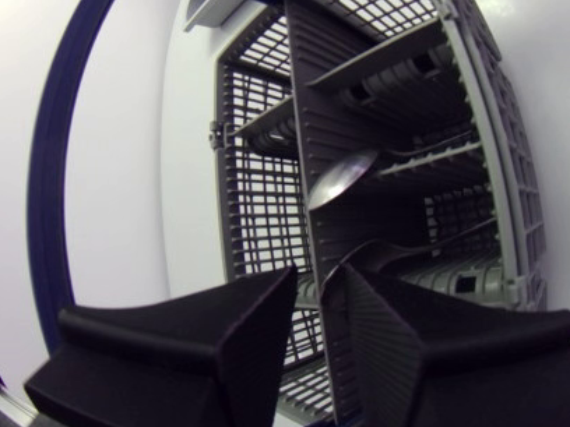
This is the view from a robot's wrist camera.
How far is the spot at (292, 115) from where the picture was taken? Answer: 16.1 cm
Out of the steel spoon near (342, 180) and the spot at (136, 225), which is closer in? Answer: the steel spoon near (342, 180)
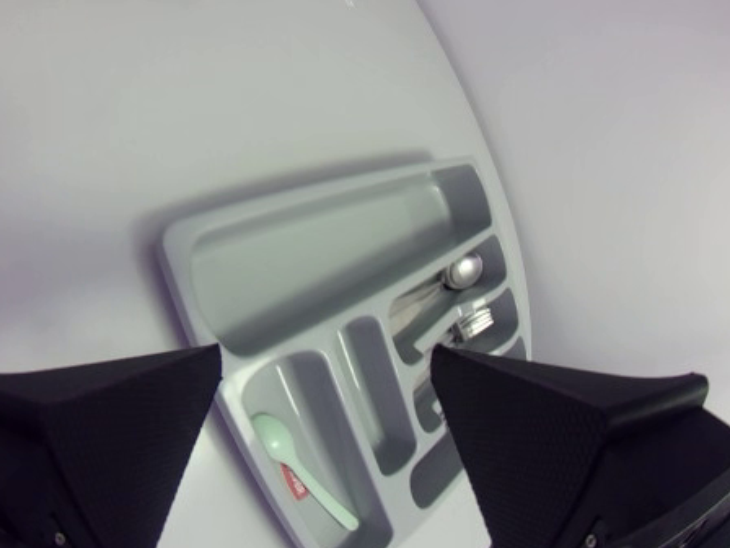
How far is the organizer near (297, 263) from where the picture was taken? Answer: 26.5 cm
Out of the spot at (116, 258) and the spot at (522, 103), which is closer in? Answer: the spot at (116, 258)
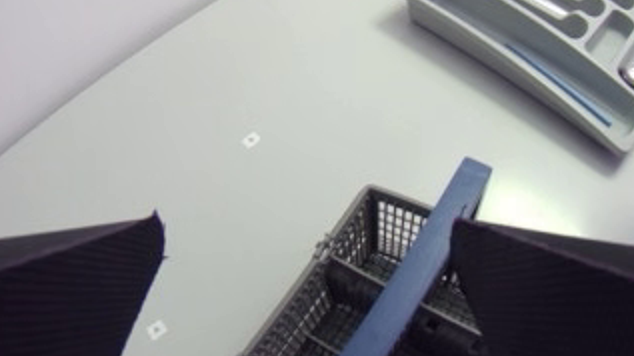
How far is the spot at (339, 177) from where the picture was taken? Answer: 47.3 cm
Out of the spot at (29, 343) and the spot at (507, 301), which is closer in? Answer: the spot at (29, 343)
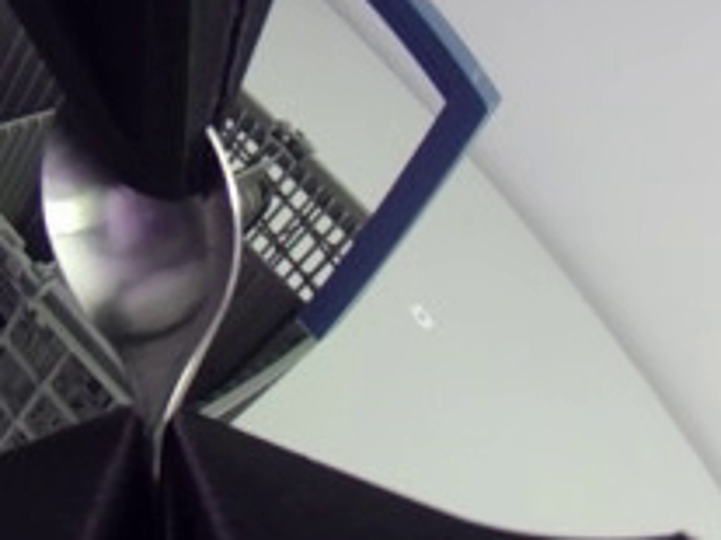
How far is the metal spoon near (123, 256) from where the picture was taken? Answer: 10.5 cm
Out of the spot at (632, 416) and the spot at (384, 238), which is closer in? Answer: the spot at (384, 238)
